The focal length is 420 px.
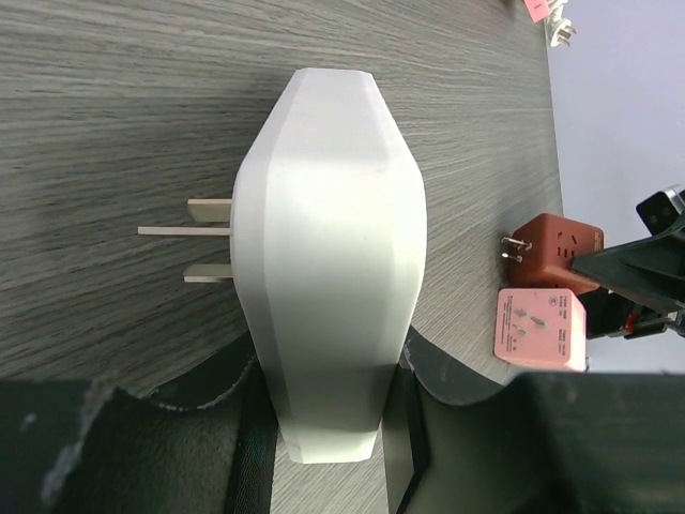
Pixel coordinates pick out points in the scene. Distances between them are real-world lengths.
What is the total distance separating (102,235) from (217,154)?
5.0 cm

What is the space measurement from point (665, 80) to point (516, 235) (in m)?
0.338

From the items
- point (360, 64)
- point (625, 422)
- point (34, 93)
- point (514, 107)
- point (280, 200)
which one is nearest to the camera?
point (625, 422)

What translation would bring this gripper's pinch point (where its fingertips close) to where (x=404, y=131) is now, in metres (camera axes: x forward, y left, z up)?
(0.103, -0.040, 0.095)

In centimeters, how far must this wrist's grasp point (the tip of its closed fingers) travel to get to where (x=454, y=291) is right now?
17.1

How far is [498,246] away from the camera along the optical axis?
0.372 metres

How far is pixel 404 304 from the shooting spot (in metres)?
0.075

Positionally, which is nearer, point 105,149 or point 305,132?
point 305,132

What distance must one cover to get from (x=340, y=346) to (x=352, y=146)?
38mm

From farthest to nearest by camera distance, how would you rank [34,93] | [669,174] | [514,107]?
[669,174] → [514,107] → [34,93]

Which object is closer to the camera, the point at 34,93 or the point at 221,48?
the point at 34,93

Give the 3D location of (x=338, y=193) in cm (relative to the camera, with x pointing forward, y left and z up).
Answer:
(6.7, 0.1, 1.0)

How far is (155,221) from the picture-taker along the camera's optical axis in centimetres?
13.2

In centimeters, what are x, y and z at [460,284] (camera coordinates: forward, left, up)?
(30.8, -8.6, -1.8)

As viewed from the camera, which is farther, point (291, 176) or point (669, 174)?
point (669, 174)

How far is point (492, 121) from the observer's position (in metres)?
0.375

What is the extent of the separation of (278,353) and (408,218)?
37mm

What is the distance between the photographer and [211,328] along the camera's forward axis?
0.480 ft

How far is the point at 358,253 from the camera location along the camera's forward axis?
6.8 centimetres

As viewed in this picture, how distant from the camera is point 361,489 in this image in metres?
0.208

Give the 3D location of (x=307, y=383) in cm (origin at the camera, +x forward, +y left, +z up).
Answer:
(9.2, 0.8, -2.7)

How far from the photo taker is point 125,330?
0.406 feet

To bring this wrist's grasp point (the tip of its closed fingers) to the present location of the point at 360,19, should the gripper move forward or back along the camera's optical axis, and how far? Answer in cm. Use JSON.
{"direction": "forward", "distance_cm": 7.2}

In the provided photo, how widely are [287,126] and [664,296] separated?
0.343 meters

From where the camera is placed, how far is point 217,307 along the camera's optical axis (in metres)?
0.148

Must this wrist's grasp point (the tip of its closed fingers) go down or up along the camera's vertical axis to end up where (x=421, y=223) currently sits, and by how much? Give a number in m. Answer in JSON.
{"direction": "up", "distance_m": 0.024}

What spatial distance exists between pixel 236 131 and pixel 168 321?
0.241 ft
